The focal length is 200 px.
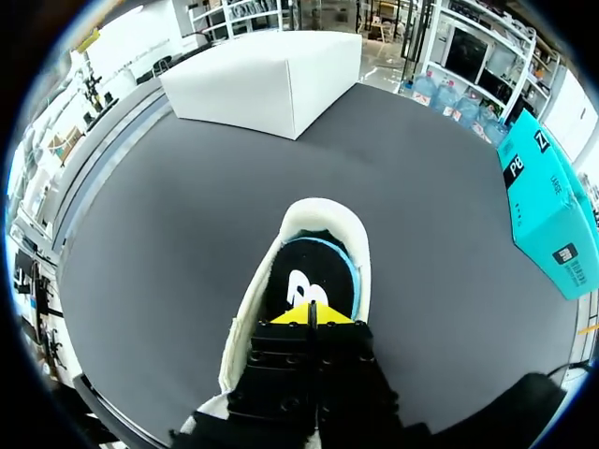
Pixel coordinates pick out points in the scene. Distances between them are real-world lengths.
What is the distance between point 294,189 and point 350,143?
4.81 inches

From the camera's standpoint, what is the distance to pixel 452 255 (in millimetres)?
201

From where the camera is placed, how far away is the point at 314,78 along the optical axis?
225mm

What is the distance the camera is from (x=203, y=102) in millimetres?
278

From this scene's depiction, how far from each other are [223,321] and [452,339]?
256mm

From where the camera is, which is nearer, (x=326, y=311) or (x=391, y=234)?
(x=326, y=311)

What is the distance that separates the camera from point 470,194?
0.242 meters

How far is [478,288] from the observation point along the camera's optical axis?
0.180m

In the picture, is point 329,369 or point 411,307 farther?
point 411,307

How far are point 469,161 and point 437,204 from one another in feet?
0.561

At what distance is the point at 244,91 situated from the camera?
0.225 meters

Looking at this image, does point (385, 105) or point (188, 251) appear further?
point (385, 105)

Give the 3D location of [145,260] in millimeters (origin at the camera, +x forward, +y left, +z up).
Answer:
(204, 241, -43)

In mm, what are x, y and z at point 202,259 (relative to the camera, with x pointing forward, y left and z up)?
(205, 131, -35)

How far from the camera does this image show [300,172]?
10.07 inches

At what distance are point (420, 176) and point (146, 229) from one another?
428 millimetres

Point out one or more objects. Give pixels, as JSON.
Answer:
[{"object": "dark insole", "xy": [314, 267]}]

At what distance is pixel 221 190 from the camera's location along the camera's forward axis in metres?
0.247
